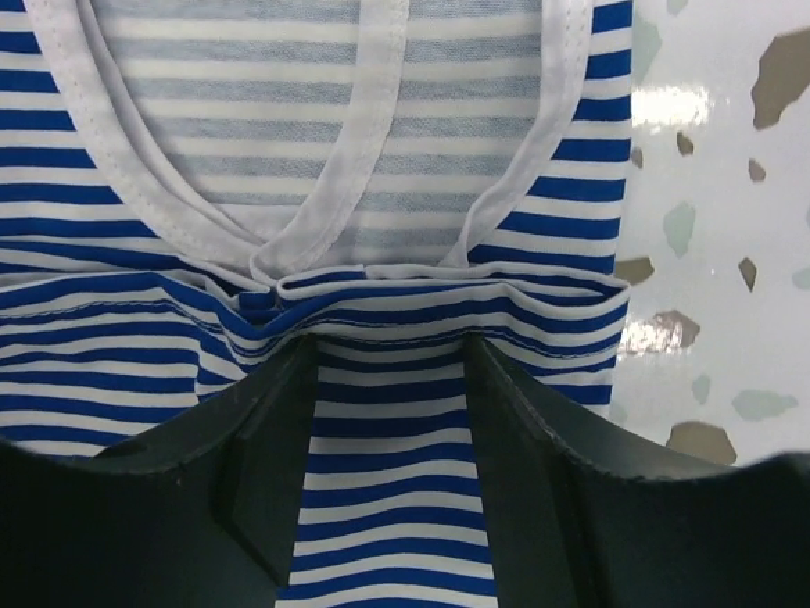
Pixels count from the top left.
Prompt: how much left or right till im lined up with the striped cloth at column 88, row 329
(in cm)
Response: Maybe 8.4 cm left.

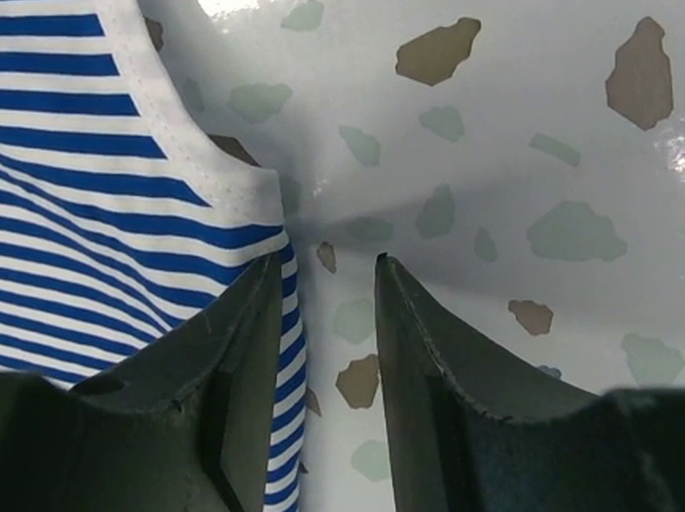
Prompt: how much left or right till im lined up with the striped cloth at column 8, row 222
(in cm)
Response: Maybe 10.0 cm left.

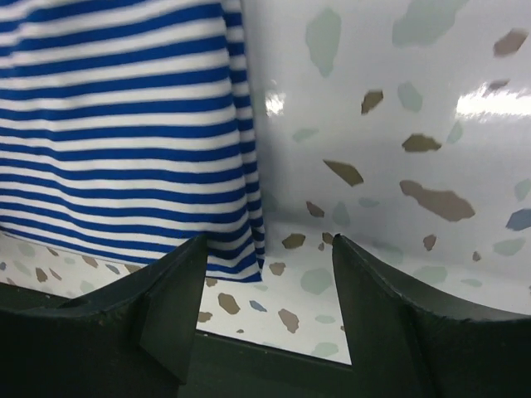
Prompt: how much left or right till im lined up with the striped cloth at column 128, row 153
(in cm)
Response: Maybe 6.2 cm left.

